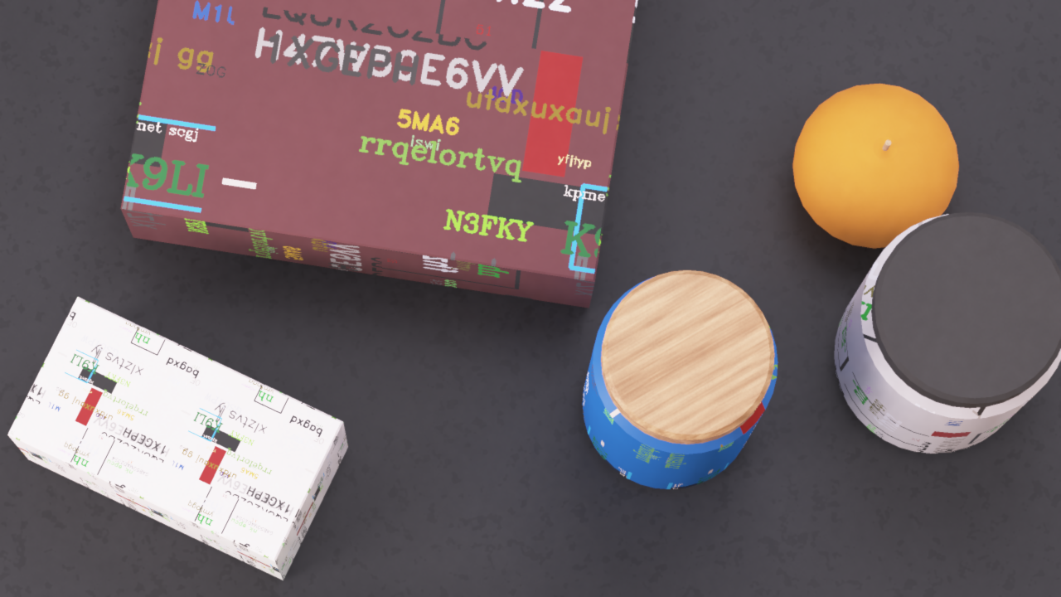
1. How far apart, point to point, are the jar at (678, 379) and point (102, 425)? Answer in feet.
around 0.8 ft
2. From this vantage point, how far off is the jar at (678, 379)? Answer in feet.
around 4.5 ft
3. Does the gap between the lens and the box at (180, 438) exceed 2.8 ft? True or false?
true
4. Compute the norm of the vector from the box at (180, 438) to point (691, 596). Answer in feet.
around 0.8 ft
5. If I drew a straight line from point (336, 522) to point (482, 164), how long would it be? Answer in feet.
around 0.6 ft
